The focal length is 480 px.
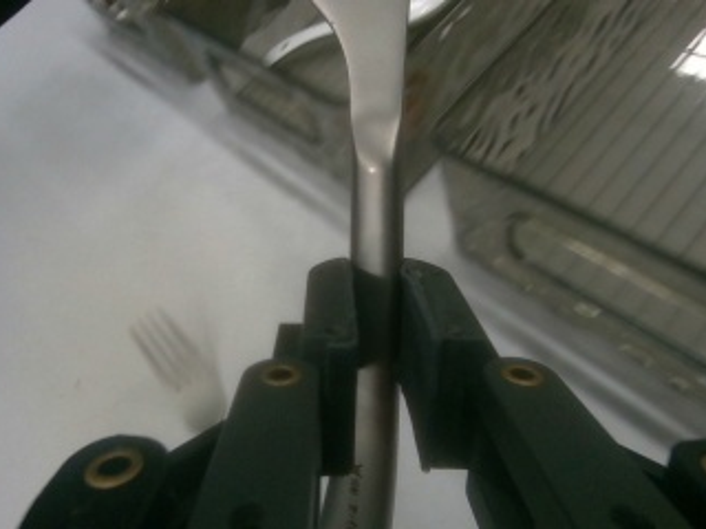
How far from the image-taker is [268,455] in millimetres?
53

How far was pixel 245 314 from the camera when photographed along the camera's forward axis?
0.792ft

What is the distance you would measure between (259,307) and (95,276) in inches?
4.51

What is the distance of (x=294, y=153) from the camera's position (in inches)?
10.92

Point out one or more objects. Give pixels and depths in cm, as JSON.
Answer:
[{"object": "fork", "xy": [173, 360], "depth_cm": 24.0}, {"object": "steel table knife", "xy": [376, 221], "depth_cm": 8.5}]

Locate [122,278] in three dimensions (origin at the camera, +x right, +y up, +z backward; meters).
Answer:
(-0.135, -0.008, -0.274)

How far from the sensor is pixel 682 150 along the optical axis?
21.9 centimetres

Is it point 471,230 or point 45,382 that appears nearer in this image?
point 471,230

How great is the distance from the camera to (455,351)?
0.234 ft

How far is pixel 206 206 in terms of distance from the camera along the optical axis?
0.924 feet

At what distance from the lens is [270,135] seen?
0.284 m

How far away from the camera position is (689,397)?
174 mm

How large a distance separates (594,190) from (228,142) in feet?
0.686

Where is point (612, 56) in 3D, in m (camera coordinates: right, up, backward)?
(0.129, 0.104, -0.244)

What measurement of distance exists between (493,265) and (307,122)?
10.5 cm

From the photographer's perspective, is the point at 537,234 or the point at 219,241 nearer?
the point at 537,234

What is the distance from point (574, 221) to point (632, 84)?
5.83 inches

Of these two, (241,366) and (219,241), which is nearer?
(241,366)
